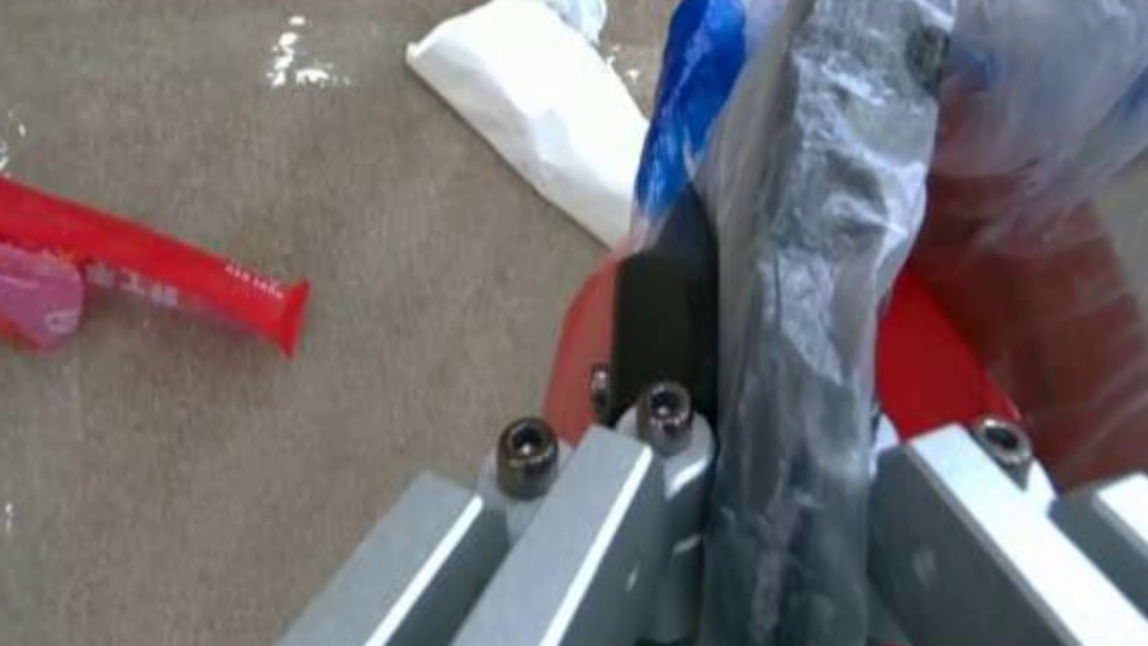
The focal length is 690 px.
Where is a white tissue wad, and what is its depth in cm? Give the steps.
Pixel: (531, 85)
Edges: (502, 156), (598, 55)
Apparent size = sqrt((598 - 502)^2 + (156 - 55)^2) = 139 px
Actual size ≈ 10.8 cm
Depth = focal length * actual size / apparent size = 690 * 10.8 / 139 = 53.6 cm
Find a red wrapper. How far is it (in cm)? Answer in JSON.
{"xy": [117, 254], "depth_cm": 35.7}
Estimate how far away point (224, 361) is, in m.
0.396
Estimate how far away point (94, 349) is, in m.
0.368
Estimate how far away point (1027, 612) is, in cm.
7.0
